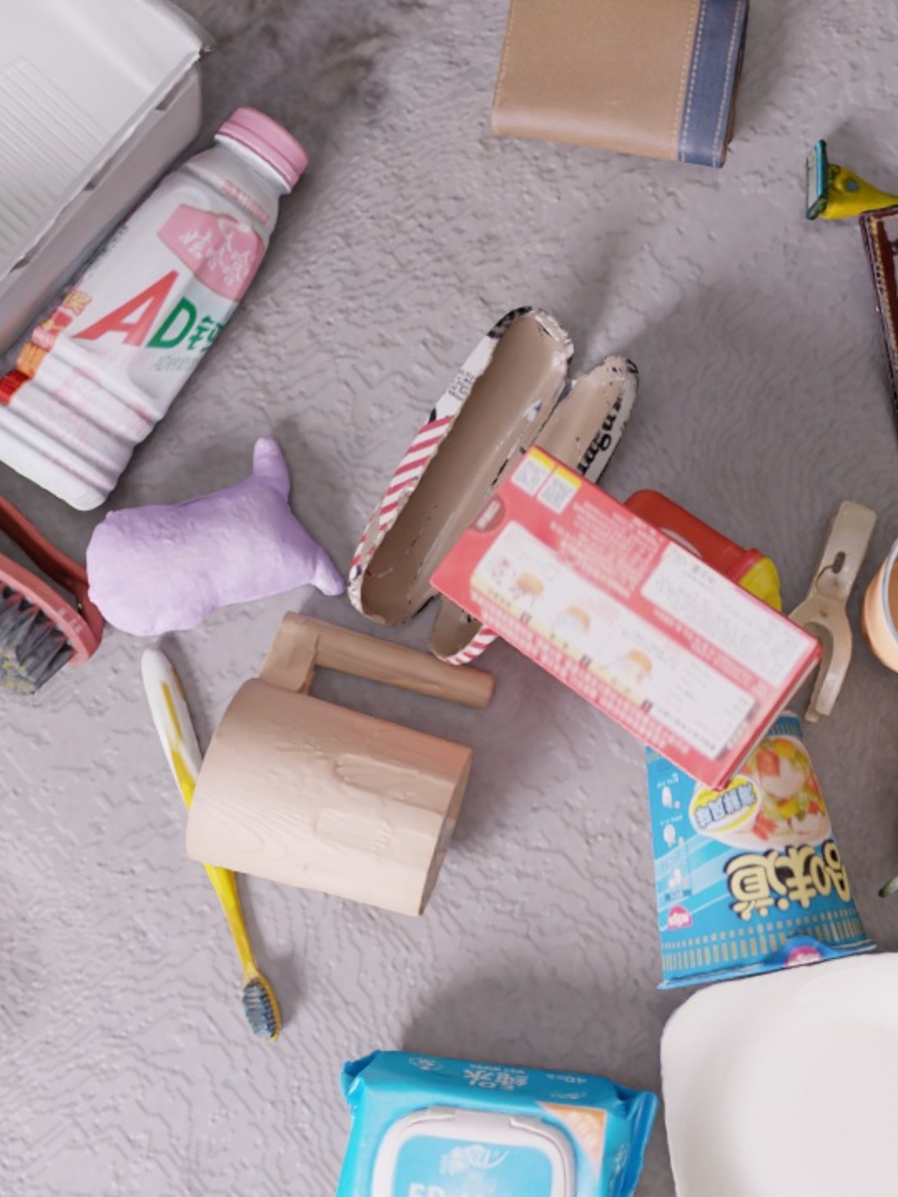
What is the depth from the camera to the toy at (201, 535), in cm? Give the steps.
Opposite edges: (100, 613), (297, 516)
True size across the line of sight ≈ 10.0 cm
Size in the image = sqrt((297 - 100)^2 + (613 - 516)^2) = 220 px
Focal length ≈ 1530 px
Depth = focal length * true size / size in the image = 1530 * 10.0 / 220 = 69.5 cm
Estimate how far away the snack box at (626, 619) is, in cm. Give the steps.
Opposite edges: (480, 512), (775, 723)
True size across the line of sight ≈ 15.1 cm
Size in the image = sqrt((775 - 480)^2 + (723 - 512)^2) = 363 px
Depth = focal length * true size / size in the image = 1530 * 15.1 / 363 = 63.6 cm
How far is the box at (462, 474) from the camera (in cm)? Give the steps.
Opposite edges: (556, 319), (363, 615)
True size across the line of sight ≈ 16.1 cm
Size in the image = sqrt((556 - 363)^2 + (615 - 319)^2) = 353 px
Depth = focal length * true size / size in the image = 1530 * 16.1 / 353 = 69.8 cm
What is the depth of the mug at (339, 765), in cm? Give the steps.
Opposite edges: (367, 634), (297, 887)
True size across the line of sight ≈ 11.8 cm
Size in the image = sqrt((367 - 297)^2 + (887 - 634)^2) = 263 px
Depth = focal length * true size / size in the image = 1530 * 11.8 / 263 = 68.6 cm
